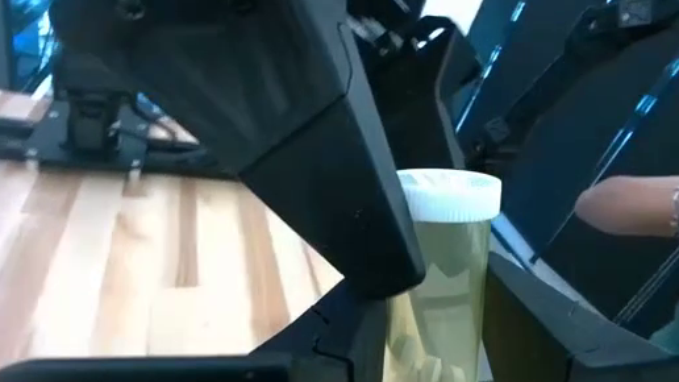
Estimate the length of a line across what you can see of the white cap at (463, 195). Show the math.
Physical size ~ 1.9 cm
Edges: (405, 195), (500, 195)
Size in the image = 500 - 405 = 95 px
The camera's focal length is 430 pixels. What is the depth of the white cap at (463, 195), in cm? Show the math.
Distance = focal length * physical size / size in the image = 430 * 1.9 / 95 = 8.6 cm
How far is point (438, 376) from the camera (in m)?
0.09
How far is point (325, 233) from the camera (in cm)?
8.1
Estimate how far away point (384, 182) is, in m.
0.08
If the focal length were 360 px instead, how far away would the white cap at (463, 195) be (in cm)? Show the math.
Distance = focal length * physical size / size in the image = 360 * 1.9 / 95 = 7.2 cm
